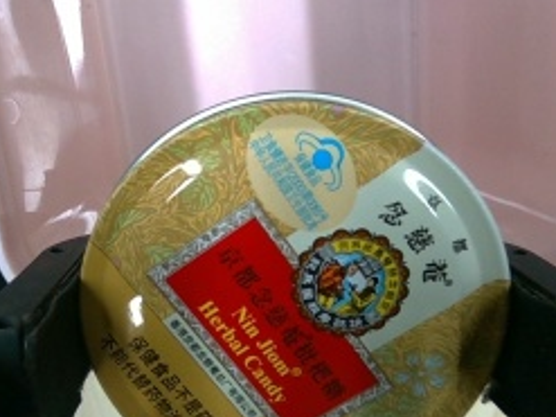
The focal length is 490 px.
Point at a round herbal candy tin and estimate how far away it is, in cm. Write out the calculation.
Pixel: (293, 278)
Edges: (82, 293), (505, 293)
Size in pixels = 505 - 82 = 423 px
Real size: about 6.3 cm
Distance from the camera = focal length * real size / size in pixels = 490 * 6.3 / 423 = 7.3 cm
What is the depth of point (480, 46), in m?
0.174
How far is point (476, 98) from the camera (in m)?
0.180
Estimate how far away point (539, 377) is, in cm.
6.8
